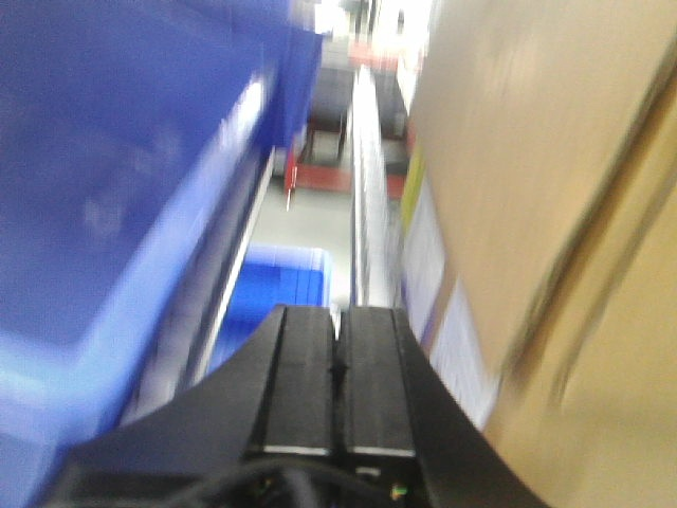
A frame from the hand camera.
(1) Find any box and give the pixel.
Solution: (550, 212)
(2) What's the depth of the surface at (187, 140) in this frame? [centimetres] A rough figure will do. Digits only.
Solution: 61
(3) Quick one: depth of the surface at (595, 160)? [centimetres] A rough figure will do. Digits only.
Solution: 18
